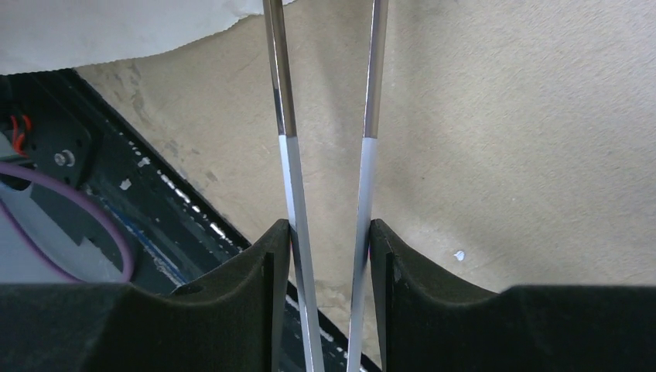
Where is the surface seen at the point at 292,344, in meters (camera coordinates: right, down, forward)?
(-0.030, 0.109, 0.236)

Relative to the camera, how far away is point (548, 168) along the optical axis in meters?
0.151

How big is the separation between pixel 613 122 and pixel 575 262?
2.60 inches

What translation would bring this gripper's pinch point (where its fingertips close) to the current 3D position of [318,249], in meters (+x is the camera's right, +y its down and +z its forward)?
(-0.008, 0.021, 0.061)

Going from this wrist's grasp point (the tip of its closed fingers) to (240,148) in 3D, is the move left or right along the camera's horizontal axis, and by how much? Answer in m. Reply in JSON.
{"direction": "left", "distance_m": 0.058}

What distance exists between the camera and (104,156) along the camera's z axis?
0.252 m

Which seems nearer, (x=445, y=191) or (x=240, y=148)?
(x=445, y=191)

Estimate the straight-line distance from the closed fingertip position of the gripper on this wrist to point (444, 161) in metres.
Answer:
0.066

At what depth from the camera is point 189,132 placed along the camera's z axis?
0.221 metres

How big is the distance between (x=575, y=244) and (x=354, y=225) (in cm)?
11.0

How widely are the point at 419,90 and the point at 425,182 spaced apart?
0.046m

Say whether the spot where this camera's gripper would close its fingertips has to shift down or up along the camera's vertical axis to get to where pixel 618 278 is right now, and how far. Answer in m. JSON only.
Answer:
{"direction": "down", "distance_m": 0.025}

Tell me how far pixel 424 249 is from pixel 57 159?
28.0cm

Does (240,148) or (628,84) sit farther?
(240,148)

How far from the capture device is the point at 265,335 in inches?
3.50

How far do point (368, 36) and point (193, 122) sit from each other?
0.125m

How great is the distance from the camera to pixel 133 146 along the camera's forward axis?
24.2 cm

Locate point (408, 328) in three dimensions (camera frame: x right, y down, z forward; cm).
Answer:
(1.6, 3.0, 7.1)

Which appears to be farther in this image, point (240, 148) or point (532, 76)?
point (240, 148)

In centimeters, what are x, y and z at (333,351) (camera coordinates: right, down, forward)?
(-0.1, 10.9, 22.6)

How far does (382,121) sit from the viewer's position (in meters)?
0.172

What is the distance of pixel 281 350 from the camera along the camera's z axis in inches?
9.51

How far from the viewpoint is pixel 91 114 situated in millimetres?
245

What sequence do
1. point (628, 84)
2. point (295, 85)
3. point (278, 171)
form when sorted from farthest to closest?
point (278, 171)
point (295, 85)
point (628, 84)

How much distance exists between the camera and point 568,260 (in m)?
0.159

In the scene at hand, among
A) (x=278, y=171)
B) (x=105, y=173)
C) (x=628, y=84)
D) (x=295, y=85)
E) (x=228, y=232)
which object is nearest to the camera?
(x=628, y=84)

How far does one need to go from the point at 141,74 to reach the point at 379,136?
0.548 ft
